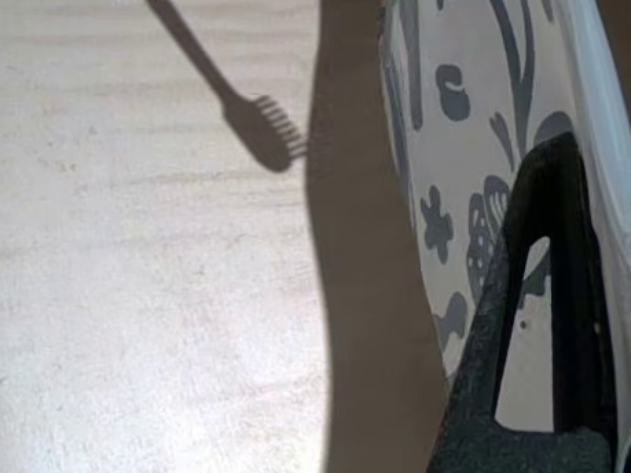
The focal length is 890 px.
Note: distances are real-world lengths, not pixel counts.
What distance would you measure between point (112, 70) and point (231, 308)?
0.09m

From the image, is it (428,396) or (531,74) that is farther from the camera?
(428,396)

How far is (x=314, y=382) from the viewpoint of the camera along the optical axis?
0.25m

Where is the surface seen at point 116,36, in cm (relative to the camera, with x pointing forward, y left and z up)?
(29.3, 5.9, 6.2)

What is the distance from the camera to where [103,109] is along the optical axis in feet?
0.91

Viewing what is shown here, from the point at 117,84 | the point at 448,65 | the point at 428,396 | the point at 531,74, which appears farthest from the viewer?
the point at 117,84

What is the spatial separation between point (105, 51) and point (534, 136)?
18.9 centimetres

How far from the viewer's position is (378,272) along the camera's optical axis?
26.5 centimetres

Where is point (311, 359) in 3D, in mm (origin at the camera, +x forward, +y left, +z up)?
(250, 0, -33)

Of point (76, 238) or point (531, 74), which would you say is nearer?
point (531, 74)

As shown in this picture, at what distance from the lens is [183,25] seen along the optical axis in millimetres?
299

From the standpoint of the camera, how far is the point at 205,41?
297 mm

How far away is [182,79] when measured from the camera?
0.944 feet

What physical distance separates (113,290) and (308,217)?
0.06 m

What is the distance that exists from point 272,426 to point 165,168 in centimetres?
8.2

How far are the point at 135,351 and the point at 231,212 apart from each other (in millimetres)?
48

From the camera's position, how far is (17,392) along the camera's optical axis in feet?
0.79

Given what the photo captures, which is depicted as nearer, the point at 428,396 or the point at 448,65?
the point at 448,65

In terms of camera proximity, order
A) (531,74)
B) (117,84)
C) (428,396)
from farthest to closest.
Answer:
(117,84) → (428,396) → (531,74)

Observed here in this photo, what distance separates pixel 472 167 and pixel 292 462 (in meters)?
0.11

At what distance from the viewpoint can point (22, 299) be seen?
0.818 ft

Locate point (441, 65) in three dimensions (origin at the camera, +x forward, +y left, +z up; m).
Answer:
(0.163, -0.024, 0.032)

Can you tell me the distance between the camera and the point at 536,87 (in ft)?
0.42
